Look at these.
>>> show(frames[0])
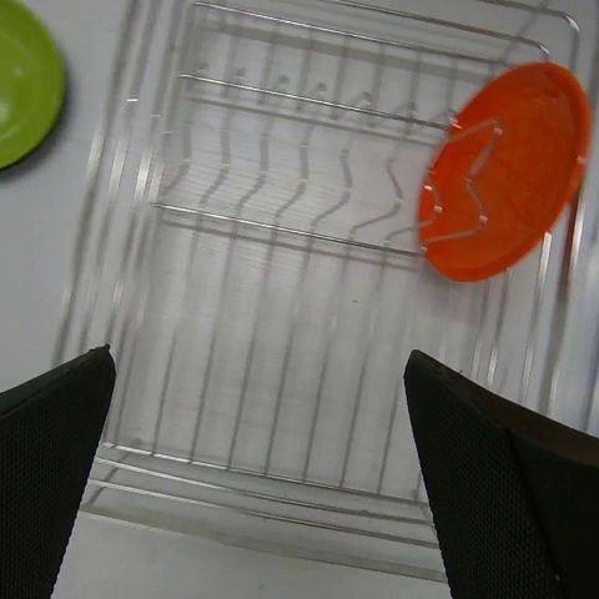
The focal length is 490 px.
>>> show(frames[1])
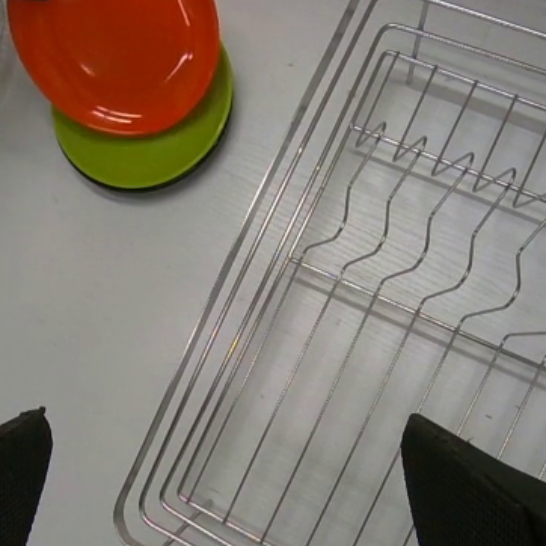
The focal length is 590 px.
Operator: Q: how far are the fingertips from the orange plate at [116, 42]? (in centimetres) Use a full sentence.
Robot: Measured at the fingertips, my distance to the orange plate at [116, 42] is 42.3 cm.
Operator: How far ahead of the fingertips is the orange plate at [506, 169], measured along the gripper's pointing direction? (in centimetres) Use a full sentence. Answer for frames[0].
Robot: Only counting the approach direction, the orange plate at [506, 169] is forward of the fingertip plane by 19.8 cm.
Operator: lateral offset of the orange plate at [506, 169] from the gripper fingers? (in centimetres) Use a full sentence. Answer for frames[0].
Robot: The TCP must translate sideways to align with the orange plate at [506, 169], by 15.8 cm to the right.
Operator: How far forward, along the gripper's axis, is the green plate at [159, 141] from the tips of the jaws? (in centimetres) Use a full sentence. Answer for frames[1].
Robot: The approach-axis offset between the TCP and the green plate at [159, 141] is 35.4 cm.
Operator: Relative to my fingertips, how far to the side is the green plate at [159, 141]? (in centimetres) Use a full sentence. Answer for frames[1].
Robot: The side offset from the fingertips to the green plate at [159, 141] works out to 6.9 cm to the left.
